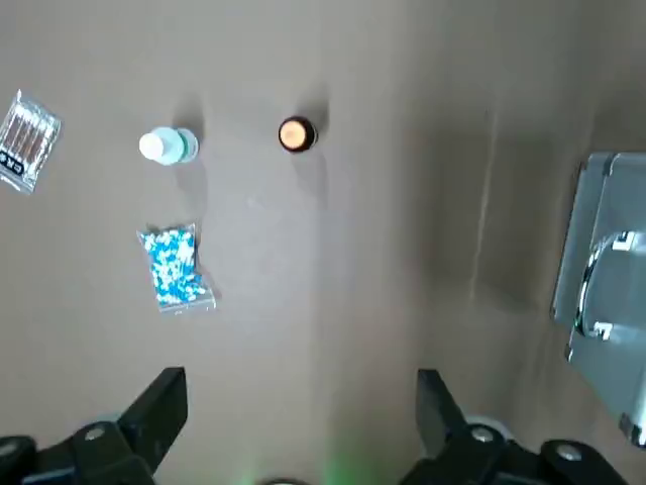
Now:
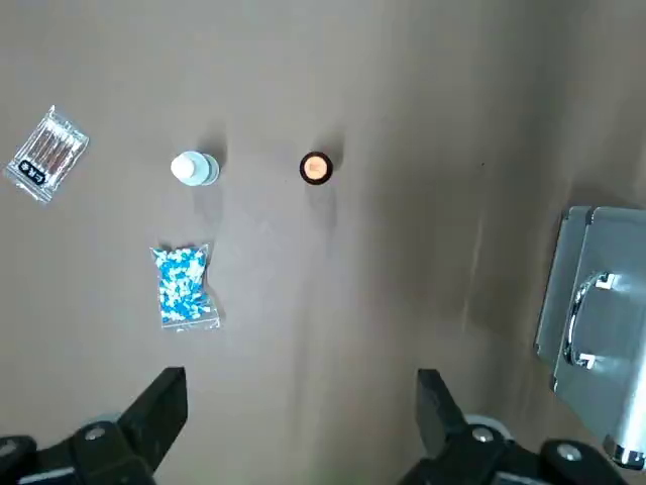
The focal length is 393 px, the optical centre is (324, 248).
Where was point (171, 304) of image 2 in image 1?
[165, 287]
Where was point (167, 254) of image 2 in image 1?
[154, 237]
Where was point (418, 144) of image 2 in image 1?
[411, 98]
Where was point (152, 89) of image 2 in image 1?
[119, 62]
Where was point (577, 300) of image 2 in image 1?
[590, 265]
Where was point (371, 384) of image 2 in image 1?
[377, 358]
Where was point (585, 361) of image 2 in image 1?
[601, 330]
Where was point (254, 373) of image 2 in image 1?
[256, 352]
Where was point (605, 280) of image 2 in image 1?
[623, 240]
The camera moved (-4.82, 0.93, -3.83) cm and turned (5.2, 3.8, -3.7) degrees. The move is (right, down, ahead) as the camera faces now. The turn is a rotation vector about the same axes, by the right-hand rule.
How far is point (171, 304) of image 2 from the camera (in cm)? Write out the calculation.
Same point in image 1: (165, 287)
Lens distortion: small
Without the rotation = (165, 287) rotated by (-5.2, -3.8, 3.7) degrees = (128, 313)
Shift in x = 128 - 171 = -43 px
Pixels from centre = 128 - 324 = -196 px
Depth = (focal length * move right - pixels from centre * move ahead) / shift = (393 * (-4.82) - (-196) * (-3.83)) / (-43) = (-1894.26 - 750.68) / (-43) = -2644.94 / (-43) = 61.5 cm
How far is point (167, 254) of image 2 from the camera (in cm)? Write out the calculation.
Same point in image 1: (154, 237)
Lens distortion: small
Without the rotation = (154, 237) rotated by (-5.2, -3.8, 3.7) degrees = (122, 261)
Shift in x = 122 - 167 = -45 px
Pixels from centre = 122 - 324 = -202 px
Depth = (focal length * move right - pixels from centre * move ahead) / shift = (393 * (-4.82) - (-202) * (-3.83)) / (-45) = (-1894.26 - 773.66) / (-45) = -2667.92 / (-45) = 59.3 cm
